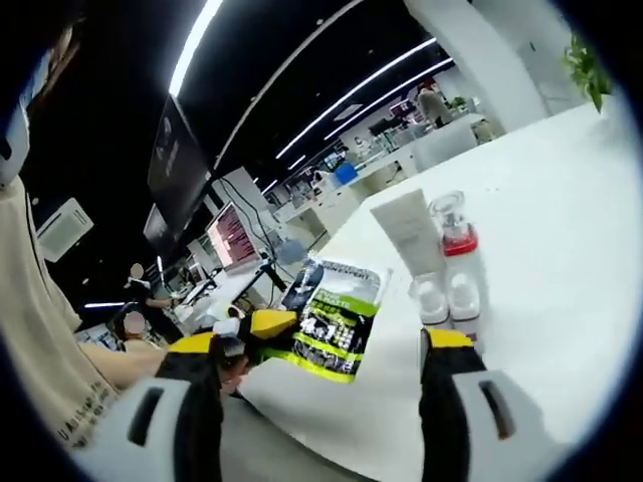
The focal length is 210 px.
What distance is the surface at (439, 288) from the camera at? Reply in plain English.
Somewhere near 16.3 cm.

Give the depth of the surface at (313, 228) relative to the camera. Reply in plain English.
Depth: 403.7 cm.

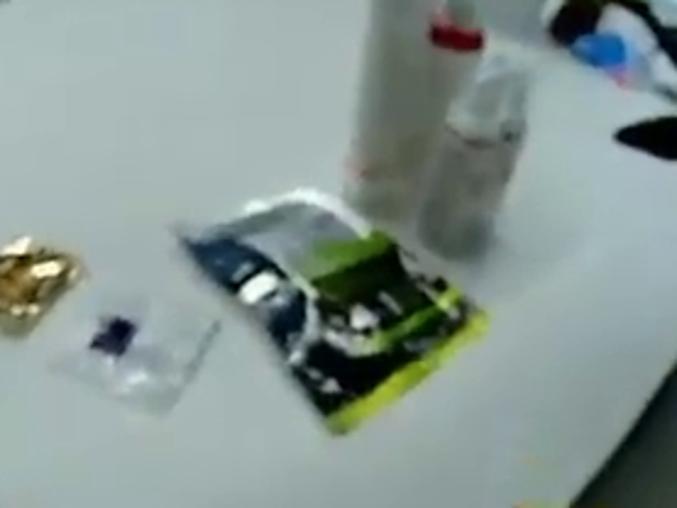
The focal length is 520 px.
What distance is the surface at (406, 145) from the camera at? Reply in plain English.
Somewhere near 32.8 cm.

Give the depth of the surface at (580, 221) relative to the camera. Reply in plain English.
Depth: 40.3 cm.

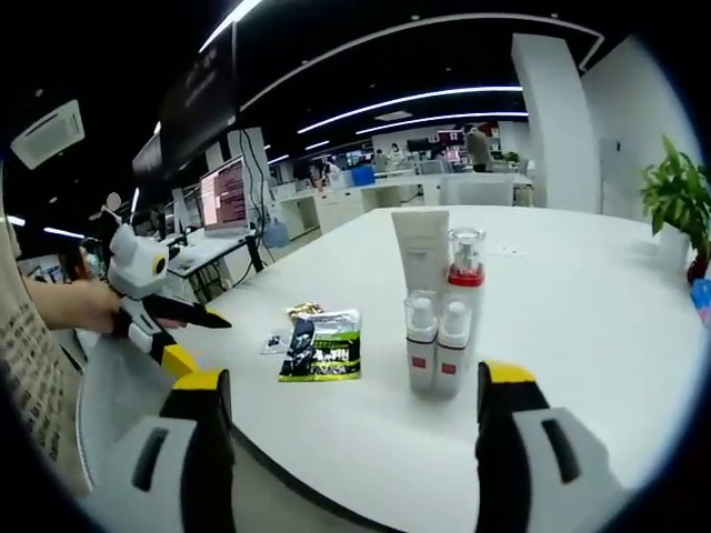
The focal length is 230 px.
What distance is the surface at (470, 181) from the camera at? Reply in plain English.
Somewhere near 109.5 cm.

Give the depth of the surface at (360, 453) relative to the camera. Reply in plain English.
Depth: 17.5 cm.

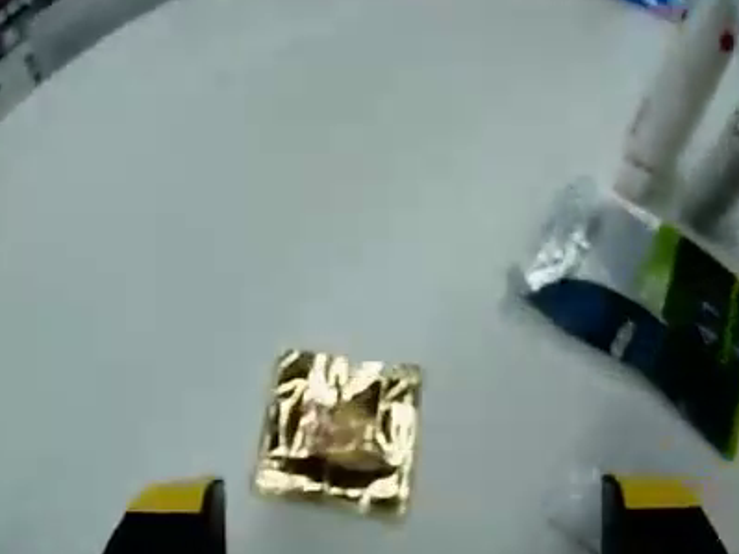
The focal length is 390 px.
What distance is the surface at (265, 271) from the camera at? Reply in plain English.
Somewhere near 19.4 cm.

Give the depth of the surface at (202, 425) relative to the camera. Reply in plain English.
Depth: 15.3 cm.

